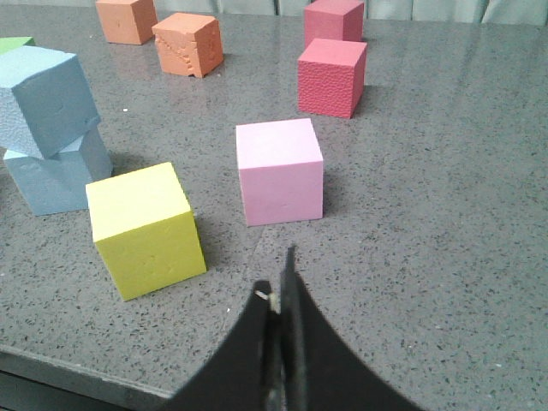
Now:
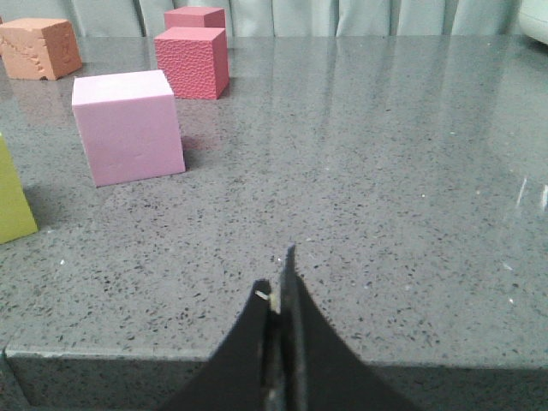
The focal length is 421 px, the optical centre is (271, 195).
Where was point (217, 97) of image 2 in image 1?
[351, 115]
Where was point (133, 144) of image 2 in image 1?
[282, 197]
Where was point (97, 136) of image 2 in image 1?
[254, 191]
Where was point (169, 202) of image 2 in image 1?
[309, 255]
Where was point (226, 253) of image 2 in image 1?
[360, 328]
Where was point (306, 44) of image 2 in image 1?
[447, 34]
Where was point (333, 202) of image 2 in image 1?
[464, 281]
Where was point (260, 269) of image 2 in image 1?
[391, 353]
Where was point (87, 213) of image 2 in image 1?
[243, 257]
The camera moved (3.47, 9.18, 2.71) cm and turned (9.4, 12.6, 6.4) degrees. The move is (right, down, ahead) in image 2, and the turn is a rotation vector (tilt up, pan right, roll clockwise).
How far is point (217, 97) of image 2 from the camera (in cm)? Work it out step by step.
In image 1: (351, 115)
Lens distortion: small
Without the rotation = (351, 115) rotated by (-9.4, -12.6, -6.4) degrees = (252, 183)
Shift in y = 183 − 97 = 86 px
Pixels from centre = 183 − 195 = -12 px
Depth = (focal length × move down − pixels from centre × move ahead) ÷ shift = (421 × 9.18 − (-12) × 2.71) ÷ 86 = (3864.78 − (-32.52)) ÷ 86 = 3897.3 ÷ 86 = 45.3 cm
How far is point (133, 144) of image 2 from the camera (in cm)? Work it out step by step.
In image 1: (282, 197)
Lens distortion: small
Without the rotation = (282, 197) rotated by (-9.4, -12.6, -6.4) degrees = (192, 272)
Shift in y = 272 − 144 = 128 px
Pixels from centre = 272 − 195 = 77 px
Depth = (focal length × move down − pixels from centre × move ahead) ÷ shift = (421 × 9.18 − 77 × 2.71) ÷ 128 = (3864.78 − 208.67) ÷ 128 = 3656.11 ÷ 128 = 28.6 cm
